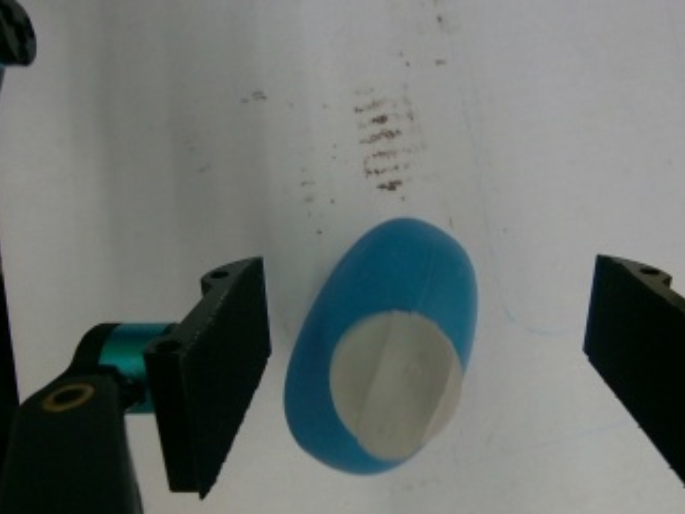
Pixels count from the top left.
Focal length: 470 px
1. Is the gap between the camera and the spot at x=185, y=407 smaller than 10 cm?
Yes
2. What's nearer the camera in this picture, the spot at x=183, y=480 or the spot at x=37, y=71?
The spot at x=183, y=480
3. What's the distance from my viewpoint to the spot at x=589, y=435?
30.7 cm
4. For this image, determine the depth of the spot at x=499, y=131.
31.8 cm
5. Tell me if the spot at x=454, y=465 is nearer to the camera than 50 cm.
Yes
6. Give me the range from the camera to the spot at x=636, y=255.
31.9 cm
